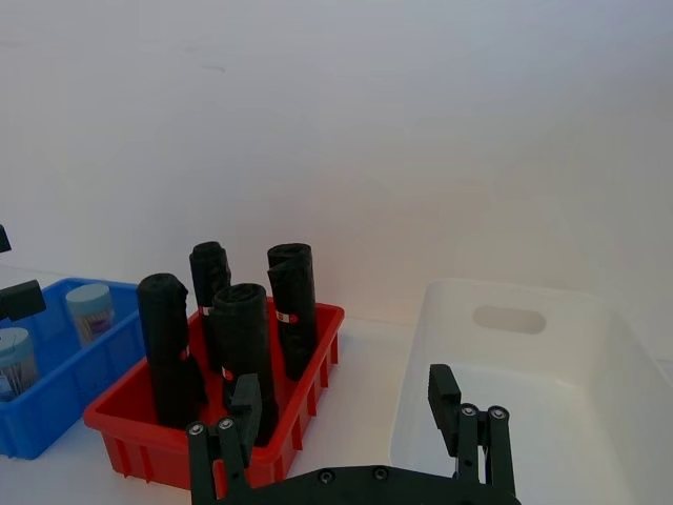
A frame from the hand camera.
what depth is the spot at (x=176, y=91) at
57.0 centimeters
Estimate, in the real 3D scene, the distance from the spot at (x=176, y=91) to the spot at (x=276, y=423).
45.5 centimeters
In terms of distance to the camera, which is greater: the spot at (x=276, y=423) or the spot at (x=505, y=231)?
The spot at (x=505, y=231)
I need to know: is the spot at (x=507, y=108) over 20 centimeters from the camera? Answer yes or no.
Yes
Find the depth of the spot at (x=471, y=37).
44.8 centimeters
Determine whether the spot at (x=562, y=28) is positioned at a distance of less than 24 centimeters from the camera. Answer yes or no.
No
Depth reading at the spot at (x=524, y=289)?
46.0 centimeters
